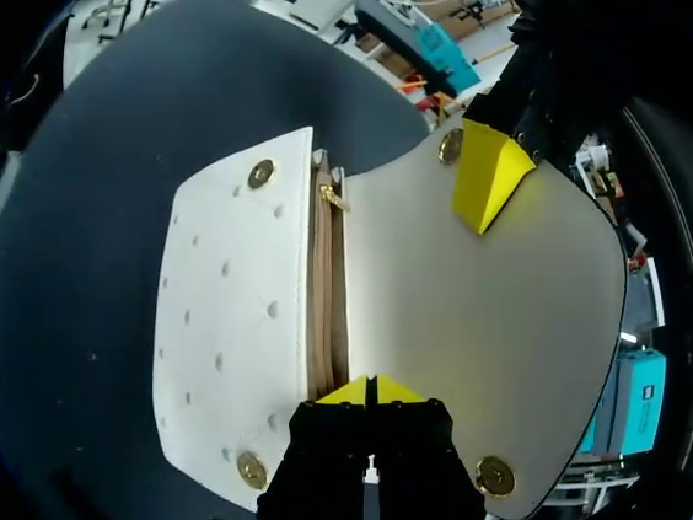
**how far between the spot at (474, 306) and the spot at (278, 192)
Options: 67 mm | 107 mm | 170 mm**
107 mm

**which one is more distant the spot at (236, 299) or the spot at (474, 306)
Options: the spot at (474, 306) | the spot at (236, 299)**
the spot at (236, 299)

**Does the camera see the spot at (456, 280) from a shorter distance than the spot at (187, 171)?
Options: No | Yes**
Yes

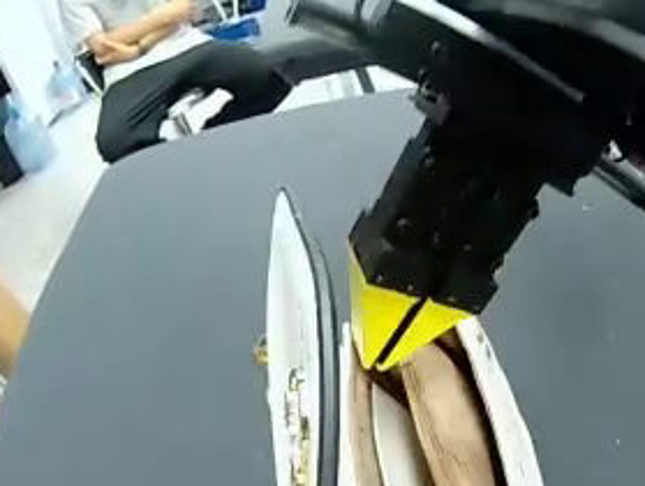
**how far between the spot at (414, 230) and the spot at (123, 313)
Options: 190 mm | 397 mm | 827 mm**
397 mm

**which one is more distant the spot at (42, 241) or the spot at (123, 313)
Options: the spot at (123, 313) | the spot at (42, 241)**
the spot at (42, 241)

**Does the camera see the spot at (609, 447) from a shorter distance than the spot at (565, 204)?
Options: No | Yes**
Yes

